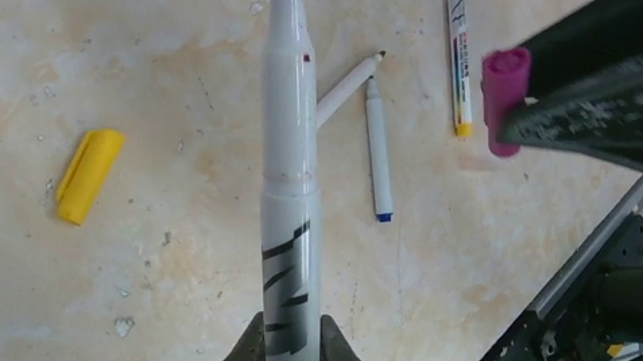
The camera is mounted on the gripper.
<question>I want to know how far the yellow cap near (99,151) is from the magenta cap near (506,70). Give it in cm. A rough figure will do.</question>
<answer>approximately 16 centimeters</answer>
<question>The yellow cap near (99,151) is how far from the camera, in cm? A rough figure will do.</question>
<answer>approximately 21 centimeters</answer>
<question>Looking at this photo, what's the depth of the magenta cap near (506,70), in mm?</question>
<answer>approximately 145 millimeters</answer>
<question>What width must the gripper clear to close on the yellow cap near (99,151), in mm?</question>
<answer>approximately 15 millimeters</answer>
